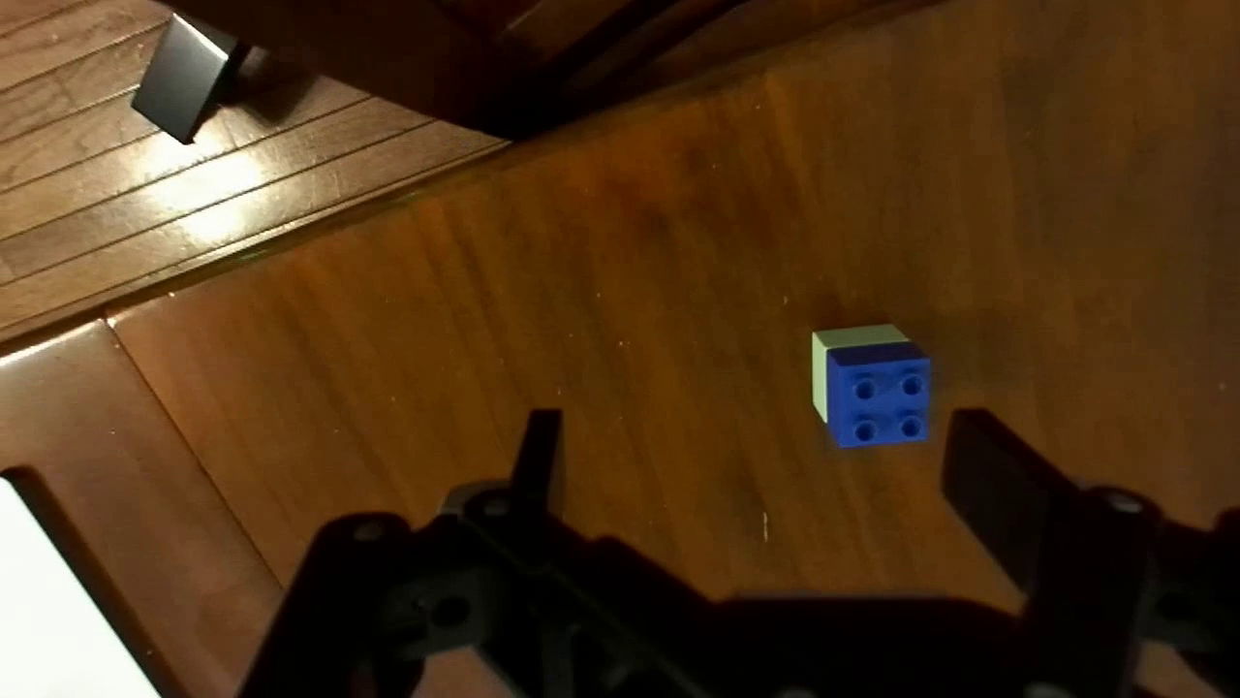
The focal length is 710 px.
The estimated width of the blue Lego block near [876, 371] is 3 cm.
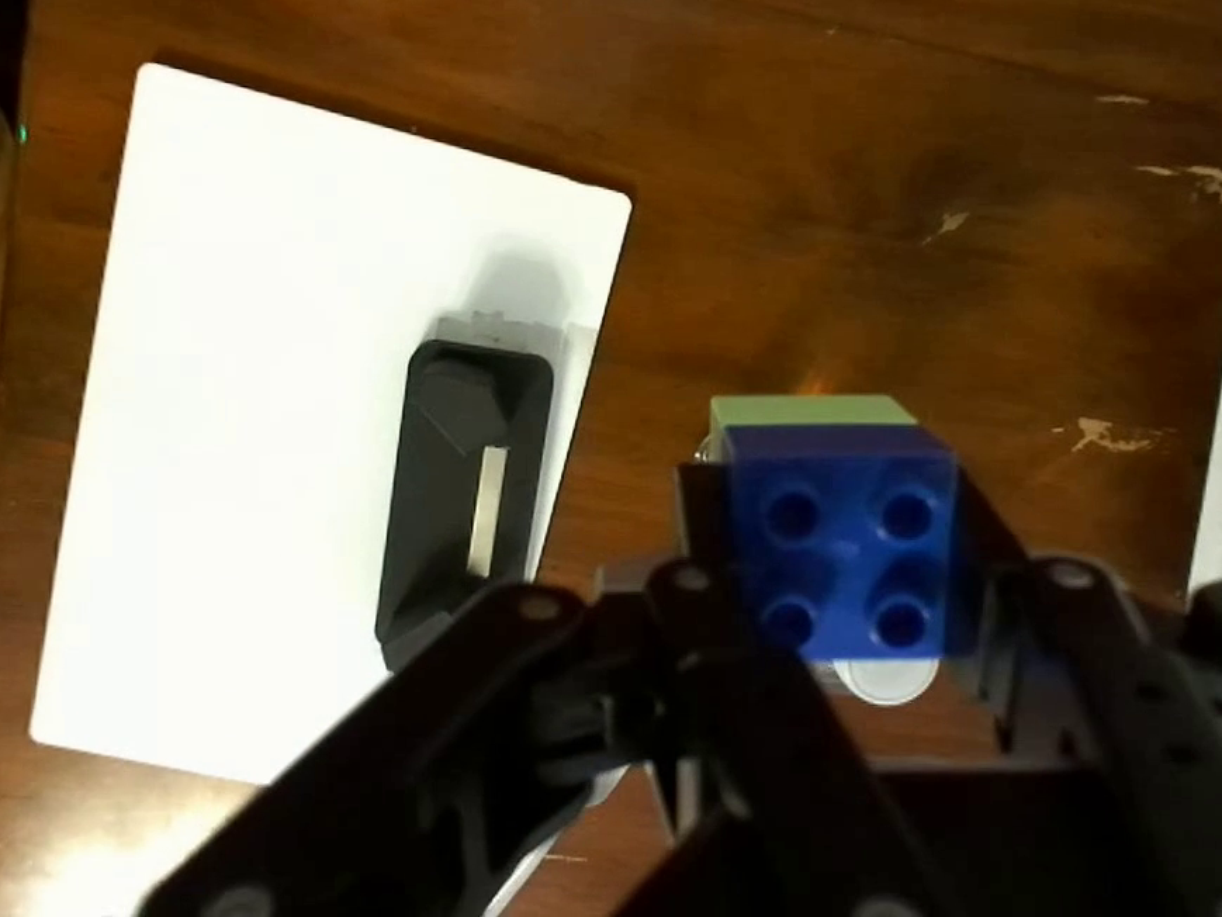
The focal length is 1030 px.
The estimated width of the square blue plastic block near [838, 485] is 3 cm.
